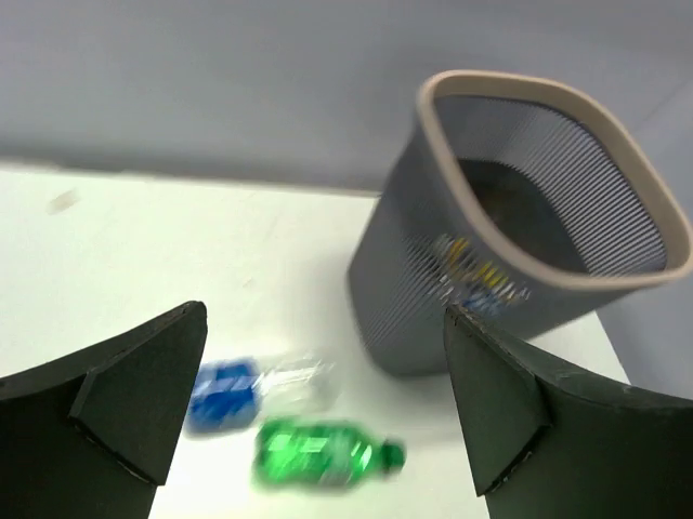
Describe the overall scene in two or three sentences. Two plastic bottles, one green and one clear with a blue section, lie on a white surface. A grey mesh-sided bin with a beige rim stands to the right, in front of a plain grey background. Two dark gripper fingers reach in from the lower corners.
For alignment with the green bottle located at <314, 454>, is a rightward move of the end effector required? no
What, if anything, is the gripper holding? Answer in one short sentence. The gripper is not holding anything.
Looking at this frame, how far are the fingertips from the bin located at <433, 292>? 25.5 cm
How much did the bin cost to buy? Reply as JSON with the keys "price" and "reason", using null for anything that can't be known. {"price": null, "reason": "The photo does not show what the bin cost, so I can't tell."}
